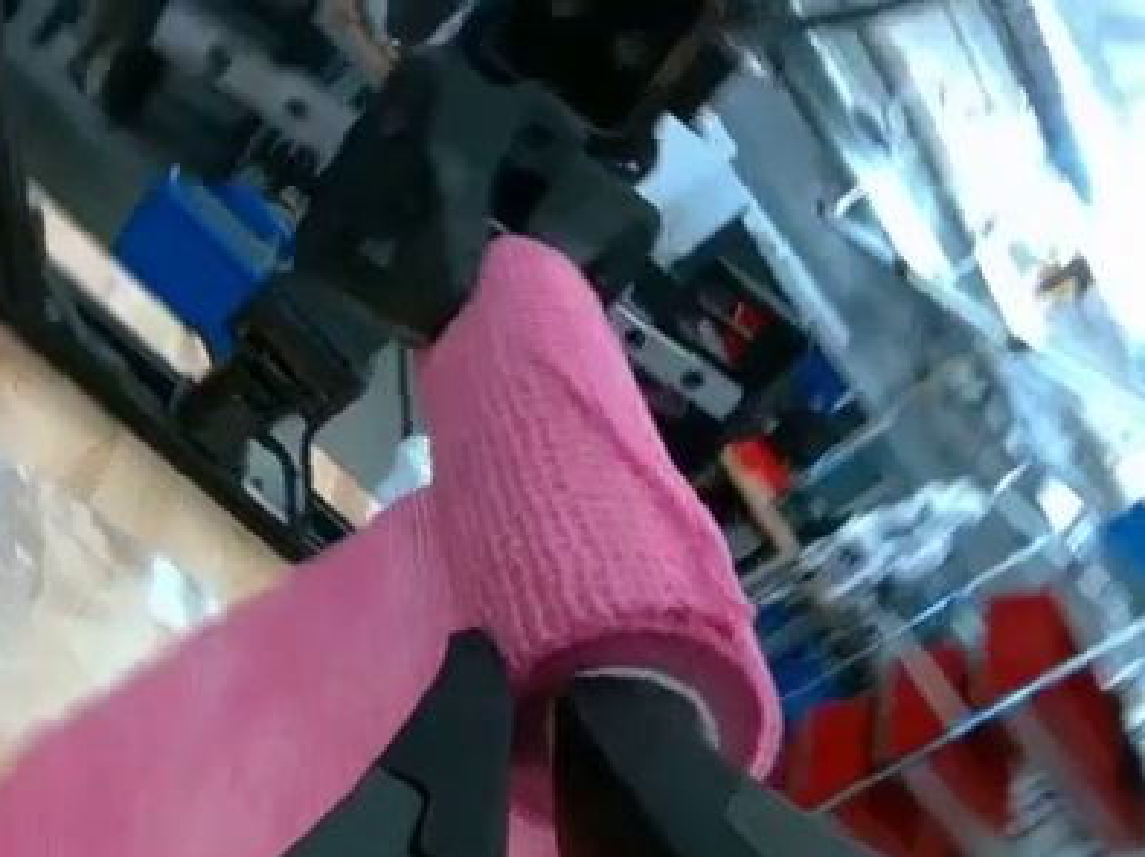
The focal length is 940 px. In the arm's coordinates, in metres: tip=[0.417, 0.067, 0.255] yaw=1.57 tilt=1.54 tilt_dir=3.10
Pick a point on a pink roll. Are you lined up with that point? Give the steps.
Pink roll: pixel (556, 550)
Spot straight below the gripper: (531, 684)
Gap right in the image ≈ -0.011 m (measured parallel to the ground, though from here the point appears right of the landing spot)
Gap up in the image ≈ -0.002 m
Image right, in the arm's axes = (cos(yaw), sin(yaw)) = (cos(1.57), sin(1.57)) = (0.001, 1.000)
Image up, in the arm's axes = (-sin(yaw), cos(yaw)) = (-1.000, 0.001)
Move = gap right × image right + gap up × image up = -0.011 × (0.001, 1.000) + (-0.002) × (-1.000, 0.001) = (0.002, -0.011) m
New position = tip + move = (0.417, 0.067) + (0.002, -0.011) = (0.419, 0.056) m
Length of the move = √(0.002² + (-0.011)²) = 0.011 m
Lined up (within 0.02 m)? 0.011 < 0.02, so yes
